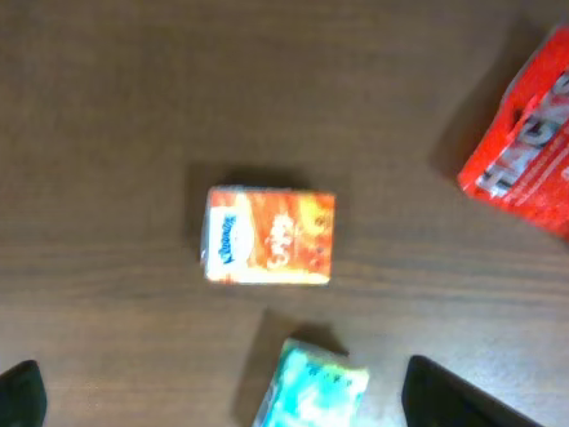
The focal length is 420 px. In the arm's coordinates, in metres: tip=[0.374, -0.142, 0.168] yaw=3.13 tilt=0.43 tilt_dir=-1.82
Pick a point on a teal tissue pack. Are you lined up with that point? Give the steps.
Teal tissue pack: at (310, 405)
Where the gripper would land: (195, 275)
Error right in the picture ≈ 0.069 m
Error up in the picture ≈ -0.077 m
Picture right, in the arm's axes = (cos(yaw), sin(yaw)) = (cos(3.13), sin(3.13)) = (-1.000, 0.012)
Picture up, in the arm's axes = (-sin(yaw), cos(yaw)) = (-0.012, -1.000)
Move = error right × picture right + error up × picture up = 0.069 × (-1.000, 0.012) + (-0.077) × (-0.012, -1.000) = (-0.068, 0.078) m
New position = tip + move = (0.374, -0.142) + (-0.068, 0.078) = (0.306, -0.064) m
Distance to move = √((-0.068)² + 0.078²) = 0.103 m
Lined up (within 0.02 m)? 0.103 ≥ 0.02, so no
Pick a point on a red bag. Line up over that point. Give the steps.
Red bag: at (563, 133)
Where the gripper would land: (195, 275)
Error right in the picture ≈ 0.226 m
Error up in the picture ≈ 0.091 m
Picture right, in the arm's axes = (cos(yaw), sin(yaw)) = (cos(3.13), sin(3.13)) = (-1.000, 0.012)
Picture up, in the arm's axes = (-sin(yaw), cos(yaw)) = (-0.012, -1.000)
Move = error right × picture right + error up × picture up = 0.226 × (-1.000, 0.012) + 0.091 × (-0.012, -1.000) = (-0.227, -0.088) m
New position = tip + move = (0.374, -0.142) + (-0.227, -0.088) = (0.147, -0.230) m
Distance to move = √((-0.227)² + (-0.088)²) = 0.243 m
Lined up before moving (within 0.02 m)? 0.243 ≥ 0.02, so no
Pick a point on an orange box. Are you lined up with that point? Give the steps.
Orange box: at (267, 230)
Where the gripper would land: (195, 275)
Error right in the picture ≈ 0.042 m
Error up in the picture ≈ 0.030 m
Picture right, in the arm's axes = (cos(yaw), sin(yaw)) = (cos(3.13), sin(3.13)) = (-1.000, 0.012)
Picture up, in the arm's axes = (-sin(yaw), cos(yaw)) = (-0.012, -1.000)
Move = error right × picture right + error up × picture up = 0.042 × (-1.000, 0.012) + 0.030 × (-0.012, -1.000) = (-0.042, -0.029) m
New position = tip + move = (0.374, -0.142) + (-0.042, -0.029) = (0.332, -0.171) m
Distance to move = √((-0.042)² + (-0.029)²) = 0.051 m
Lined up (within 0.02 m)? 0.051 ≥ 0.02, so no
